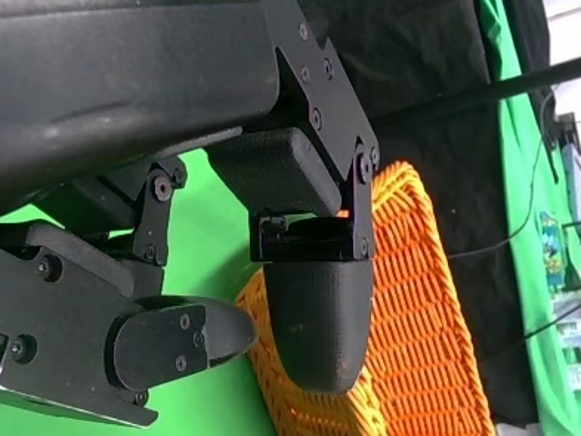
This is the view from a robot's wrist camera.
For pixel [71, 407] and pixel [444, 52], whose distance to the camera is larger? pixel [444, 52]
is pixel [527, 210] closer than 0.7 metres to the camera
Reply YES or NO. NO
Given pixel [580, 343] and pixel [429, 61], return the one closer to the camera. pixel [429, 61]
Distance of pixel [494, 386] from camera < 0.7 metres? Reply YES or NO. NO
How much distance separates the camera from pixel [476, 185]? roughly 0.871 metres
